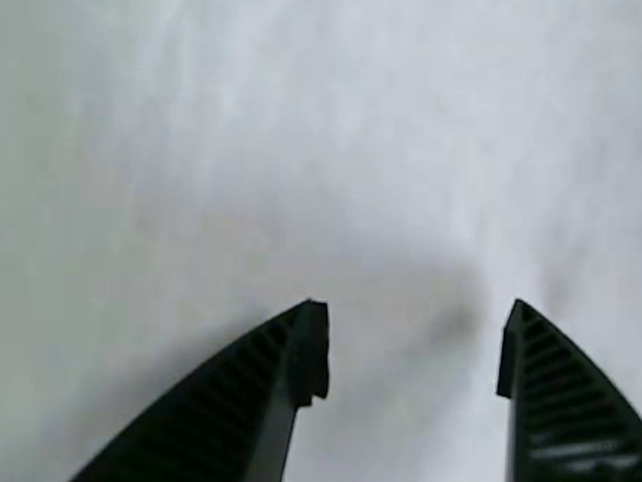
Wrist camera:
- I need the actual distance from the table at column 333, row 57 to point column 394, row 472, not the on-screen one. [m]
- ~0.09 meters
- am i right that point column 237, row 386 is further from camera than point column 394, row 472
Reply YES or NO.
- NO
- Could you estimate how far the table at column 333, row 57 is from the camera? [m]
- ~0.13 meters
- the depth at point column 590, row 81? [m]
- ~0.13 meters
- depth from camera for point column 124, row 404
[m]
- ~0.14 meters
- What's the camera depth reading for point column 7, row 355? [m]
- ~0.14 meters
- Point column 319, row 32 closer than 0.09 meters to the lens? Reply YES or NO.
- NO
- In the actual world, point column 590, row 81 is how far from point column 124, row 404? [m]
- ~0.12 meters
